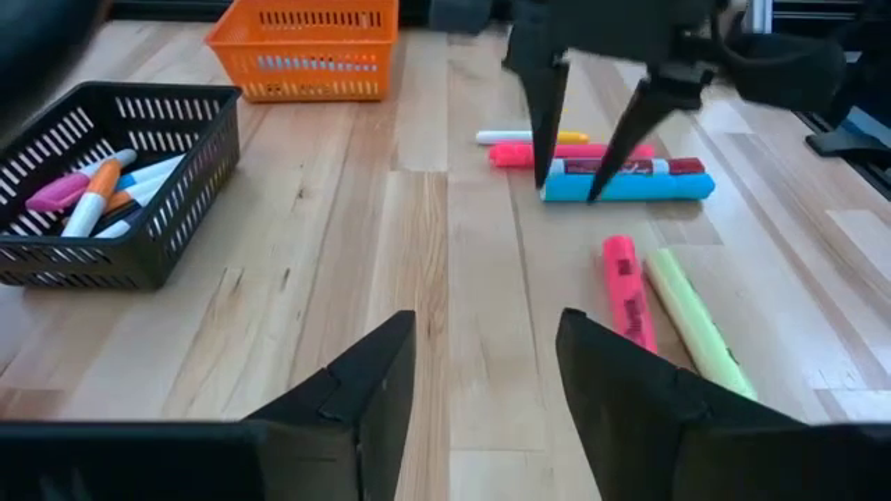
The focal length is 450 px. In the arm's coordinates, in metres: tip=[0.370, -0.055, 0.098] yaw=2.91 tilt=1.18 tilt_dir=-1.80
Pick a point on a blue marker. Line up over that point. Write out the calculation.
Blue marker: at (627, 184)
Spot straight below the gripper: (479, 496)
Error right in the image ≈ 0.108 m
Error up in the image ≈ 0.186 m
Image right, in the arm's axes = (cos(yaw), sin(yaw)) = (cos(2.91), sin(2.91)) = (-0.973, 0.230)
Image up, in the arm's axes = (-sin(yaw), cos(yaw)) = (-0.230, -0.973)
Move = error right · image right + error up · image up = 0.108 · (-0.973, 0.230) + 0.186 · (-0.230, -0.973) = (-0.148, -0.156) m
Goal = tip + move = (0.370, -0.055) + (-0.148, -0.156) = (0.222, -0.211) m
Length of the move = √((-0.148)² + (-0.156)²) = 0.215 m
Lined up already (within 0.02 m)? 0.215 ≥ 0.02, so no
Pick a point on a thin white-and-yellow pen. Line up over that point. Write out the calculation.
Thin white-and-yellow pen: at (503, 137)
Spot straight below the gripper: (479, 496)
Error right in the image ≈ 0.032 m
Error up in the image ≈ 0.257 m
Image right, in the arm's axes = (cos(yaw), sin(yaw)) = (cos(2.91), sin(2.91)) = (-0.973, 0.230)
Image up, in the arm's axes = (-sin(yaw), cos(yaw)) = (-0.230, -0.973)
Move = error right · image right + error up · image up = 0.032 · (-0.973, 0.230) + 0.257 · (-0.230, -0.973) = (-0.090, -0.243) m
Goal = tip + move = (0.370, -0.055) + (-0.090, -0.243) = (0.280, -0.298) m
Length of the move = √((-0.090)² + (-0.243)²) = 0.259 m
Lined up already (within 0.02 m)? 0.259 ≥ 0.02, so no
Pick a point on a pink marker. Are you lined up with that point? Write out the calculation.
Pink marker: at (627, 291)
Spot straight below the gripper: (479, 496)
Error right in the image ≈ 0.082 m
Error up in the image ≈ 0.093 m
Image right, in the arm's axes = (cos(yaw), sin(yaw)) = (cos(2.91), sin(2.91)) = (-0.973, 0.230)
Image up, in the arm's axes = (-sin(yaw), cos(yaw)) = (-0.230, -0.973)
Move = error right · image right + error up · image up = 0.082 · (-0.973, 0.230) + 0.093 · (-0.230, -0.973) = (-0.101, -0.072) m
Goal = tip + move = (0.370, -0.055) + (-0.101, -0.072) = (0.269, -0.127) m
Length of the move = √((-0.101)² + (-0.072)²) = 0.124 m
Lined up (within 0.02 m)? 0.124 ≥ 0.02, so no
